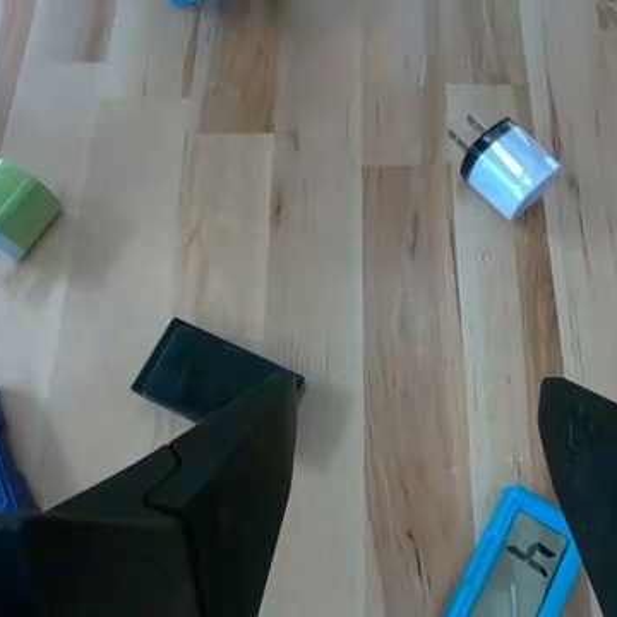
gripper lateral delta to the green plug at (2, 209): 0.168 metres to the left
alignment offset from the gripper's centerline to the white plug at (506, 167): 0.046 metres to the right, 0.033 metres up
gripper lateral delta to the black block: 0.077 metres to the left
